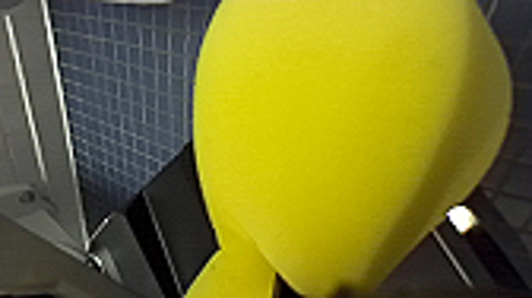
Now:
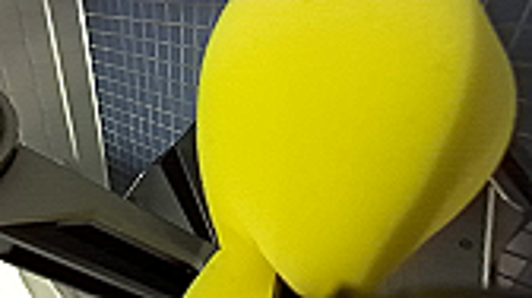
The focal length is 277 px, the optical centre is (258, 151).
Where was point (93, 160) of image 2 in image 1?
[63, 181]
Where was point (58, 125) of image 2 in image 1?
[25, 150]
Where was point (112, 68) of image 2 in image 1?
[83, 88]
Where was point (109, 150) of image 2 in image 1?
[81, 172]
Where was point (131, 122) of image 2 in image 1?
[102, 144]
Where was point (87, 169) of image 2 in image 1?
[56, 193]
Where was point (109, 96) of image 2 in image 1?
[80, 116]
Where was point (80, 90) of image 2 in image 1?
[48, 110]
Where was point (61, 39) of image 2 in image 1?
[26, 57]
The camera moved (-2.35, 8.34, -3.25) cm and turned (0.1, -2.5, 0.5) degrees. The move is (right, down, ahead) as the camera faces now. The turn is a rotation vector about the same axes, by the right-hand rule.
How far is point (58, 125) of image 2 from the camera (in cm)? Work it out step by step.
Same point in image 1: (25, 150)
Lens distortion: small
Without the rotation = (25, 150) rotated by (-0.1, 2.5, -0.5) degrees = (45, 152)
Parallax in y = 152 - 125 = 27 px
Pixels from centre = 152 - 151 = 1 px
Depth = (focal length * move down - pixels from centre * move ahead) / parallax = (277 * 8.34 - 1 * (-3.25)) / 27 = (2310.18 - (-3.25)) / 27 = 2313.43 / 27 = 85.7 cm
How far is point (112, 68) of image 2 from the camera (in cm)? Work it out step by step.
Same point in image 1: (83, 88)
Lens distortion: small
Without the rotation = (83, 88) rotated by (-0.1, 2.5, -0.5) degrees = (99, 92)
Parallax in y = 92 - 68 = 24 px
Pixels from centre = 92 - 151 = -59 px
Depth = (focal length * move down - pixels from centre * move ahead) / parallax = (277 * 8.34 - (-59) * (-3.25)) / 24 = (2310.18 - 191.75) / 24 = 2118.43 / 24 = 88.3 cm
